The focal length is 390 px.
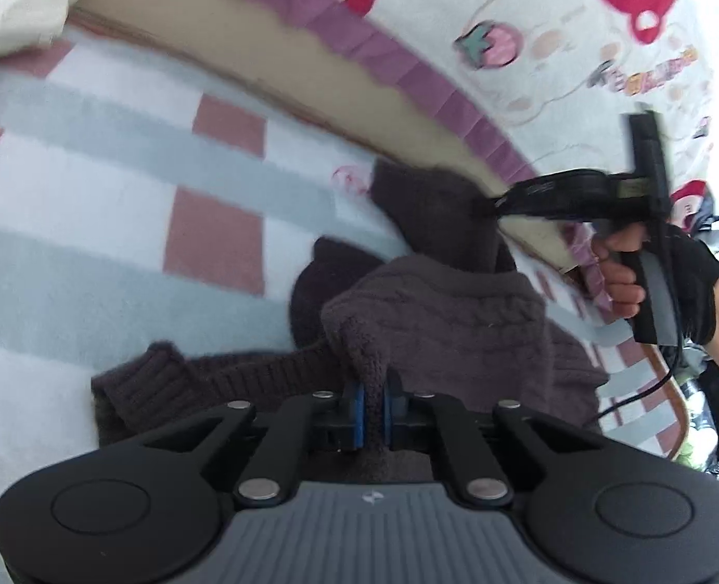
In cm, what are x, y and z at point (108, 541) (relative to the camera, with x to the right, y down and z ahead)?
(-4.1, 4.0, 4.3)

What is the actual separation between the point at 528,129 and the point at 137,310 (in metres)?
0.477

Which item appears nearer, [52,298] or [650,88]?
[52,298]

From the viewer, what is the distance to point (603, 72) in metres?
0.369

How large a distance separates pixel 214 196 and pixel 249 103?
13.6 centimetres

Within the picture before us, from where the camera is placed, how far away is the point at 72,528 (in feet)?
0.141

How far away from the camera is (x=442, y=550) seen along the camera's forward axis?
0.158 ft

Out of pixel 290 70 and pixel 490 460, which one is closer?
pixel 490 460

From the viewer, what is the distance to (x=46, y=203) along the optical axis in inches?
6.64

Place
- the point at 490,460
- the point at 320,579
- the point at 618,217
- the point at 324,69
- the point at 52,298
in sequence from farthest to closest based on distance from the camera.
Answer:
the point at 324,69
the point at 618,217
the point at 52,298
the point at 490,460
the point at 320,579

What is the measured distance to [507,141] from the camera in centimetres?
45.2

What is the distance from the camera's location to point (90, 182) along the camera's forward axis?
0.650 ft

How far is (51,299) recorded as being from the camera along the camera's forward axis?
0.502 ft

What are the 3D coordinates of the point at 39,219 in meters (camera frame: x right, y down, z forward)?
(-0.181, -0.041, 0.162)

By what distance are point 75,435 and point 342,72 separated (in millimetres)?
362

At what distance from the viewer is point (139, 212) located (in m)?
0.217

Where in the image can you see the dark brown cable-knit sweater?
[449, 324]
